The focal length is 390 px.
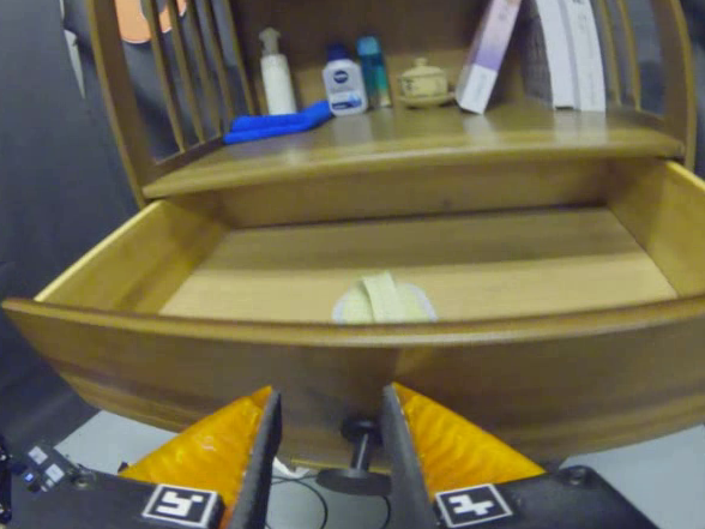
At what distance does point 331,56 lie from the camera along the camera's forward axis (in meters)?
0.533

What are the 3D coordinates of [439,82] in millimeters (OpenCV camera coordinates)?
(130, -301, 492)

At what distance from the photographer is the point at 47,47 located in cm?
72.5

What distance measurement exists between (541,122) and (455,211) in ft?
0.525

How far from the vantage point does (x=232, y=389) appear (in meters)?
0.169

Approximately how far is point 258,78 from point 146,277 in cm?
47.2

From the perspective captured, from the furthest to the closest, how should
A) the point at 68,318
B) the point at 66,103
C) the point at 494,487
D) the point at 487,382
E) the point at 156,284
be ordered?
the point at 66,103 → the point at 156,284 → the point at 68,318 → the point at 487,382 → the point at 494,487

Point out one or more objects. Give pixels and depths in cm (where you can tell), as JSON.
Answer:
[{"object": "countertop", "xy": [425, 136]}, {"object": "small cream jar", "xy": [425, 83], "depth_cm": 49.1}, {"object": "white-and-blue bottle", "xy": [343, 83], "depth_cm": 54.7}, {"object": "blue cloth", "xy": [277, 122], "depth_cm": 51.3}, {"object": "white pump bottle", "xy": [277, 73], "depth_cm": 54.9}]

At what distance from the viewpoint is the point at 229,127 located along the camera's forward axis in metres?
0.545

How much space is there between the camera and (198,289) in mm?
397

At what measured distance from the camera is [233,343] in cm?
14.5

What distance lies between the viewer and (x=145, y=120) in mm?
971

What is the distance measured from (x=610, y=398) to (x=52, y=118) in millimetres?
1379

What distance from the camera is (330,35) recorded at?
1.760 feet

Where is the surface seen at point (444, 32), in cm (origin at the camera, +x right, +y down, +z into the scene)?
(15.2, -42.0, 49.8)

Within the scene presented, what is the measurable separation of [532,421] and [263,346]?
0.410ft

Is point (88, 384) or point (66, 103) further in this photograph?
point (66, 103)

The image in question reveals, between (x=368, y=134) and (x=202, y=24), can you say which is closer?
(x=368, y=134)
